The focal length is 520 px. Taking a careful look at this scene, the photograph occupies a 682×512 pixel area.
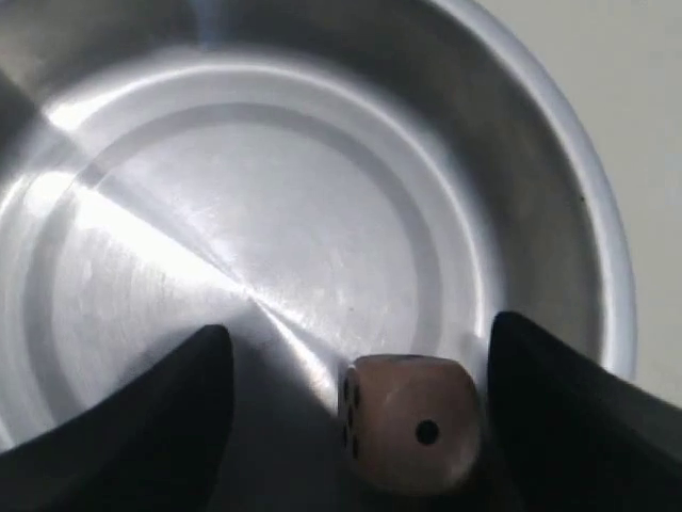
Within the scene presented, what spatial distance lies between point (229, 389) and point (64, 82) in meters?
0.10

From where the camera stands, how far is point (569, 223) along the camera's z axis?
0.13 m

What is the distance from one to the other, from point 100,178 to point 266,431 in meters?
0.09

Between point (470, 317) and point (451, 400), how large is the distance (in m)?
0.05

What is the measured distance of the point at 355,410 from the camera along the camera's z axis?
0.411ft

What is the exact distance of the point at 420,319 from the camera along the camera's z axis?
0.16 meters

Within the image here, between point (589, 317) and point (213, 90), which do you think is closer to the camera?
point (589, 317)

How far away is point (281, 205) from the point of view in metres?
0.16

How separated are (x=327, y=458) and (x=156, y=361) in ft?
0.18

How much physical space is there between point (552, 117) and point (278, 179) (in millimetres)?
80

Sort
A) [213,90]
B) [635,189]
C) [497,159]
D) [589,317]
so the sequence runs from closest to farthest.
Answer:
1. [589,317]
2. [497,159]
3. [213,90]
4. [635,189]

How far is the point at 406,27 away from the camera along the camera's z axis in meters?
0.15

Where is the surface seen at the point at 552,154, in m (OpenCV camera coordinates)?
(0.054, -0.021, 0.134)

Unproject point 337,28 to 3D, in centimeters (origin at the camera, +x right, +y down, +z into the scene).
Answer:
(-0.1, -6.2, 15.7)

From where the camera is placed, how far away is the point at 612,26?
0.20 meters

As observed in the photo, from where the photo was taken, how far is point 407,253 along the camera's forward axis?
16.5 cm

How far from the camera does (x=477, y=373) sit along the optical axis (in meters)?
0.15

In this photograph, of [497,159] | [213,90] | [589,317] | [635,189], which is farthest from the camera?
[635,189]

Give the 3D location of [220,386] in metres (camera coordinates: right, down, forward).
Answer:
(-0.025, 0.031, 0.108)

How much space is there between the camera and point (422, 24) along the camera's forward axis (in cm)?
14.6

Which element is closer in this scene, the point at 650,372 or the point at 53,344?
the point at 53,344

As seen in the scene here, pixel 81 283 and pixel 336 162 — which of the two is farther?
pixel 336 162

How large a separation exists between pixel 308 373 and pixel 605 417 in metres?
0.09
